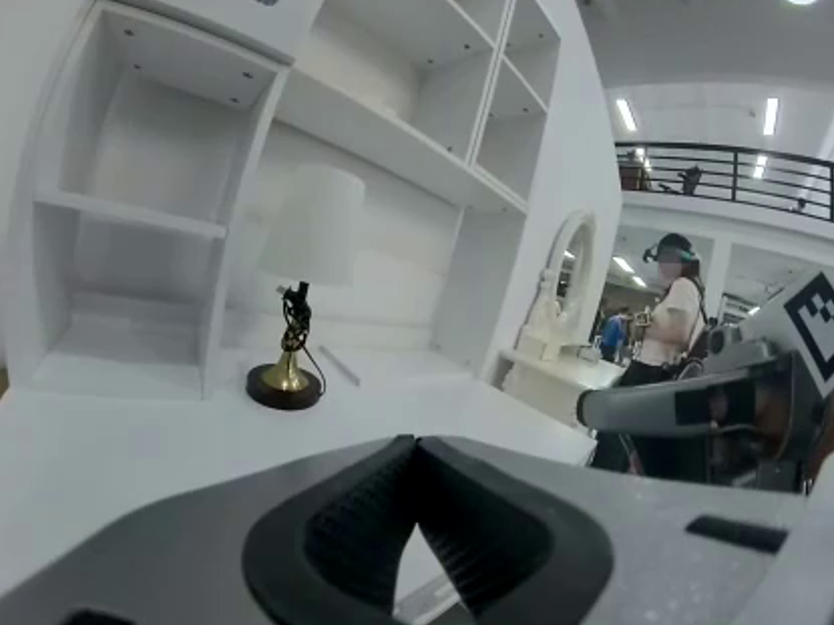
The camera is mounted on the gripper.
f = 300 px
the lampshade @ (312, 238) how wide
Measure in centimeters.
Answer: 12.5 cm
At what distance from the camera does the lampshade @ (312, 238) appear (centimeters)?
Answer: 42.1 cm
